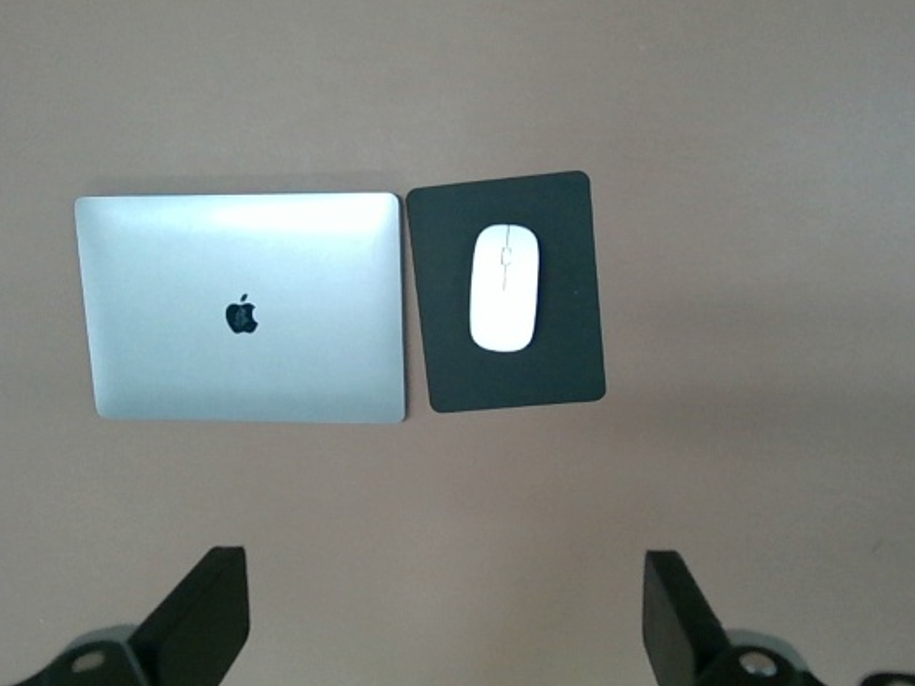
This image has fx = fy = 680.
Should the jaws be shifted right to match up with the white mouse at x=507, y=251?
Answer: yes
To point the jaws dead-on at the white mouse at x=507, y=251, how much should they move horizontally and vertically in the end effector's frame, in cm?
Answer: right by 2.7 centimeters / up by 9.2 centimeters
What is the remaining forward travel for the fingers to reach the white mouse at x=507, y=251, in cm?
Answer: 43.4 centimeters
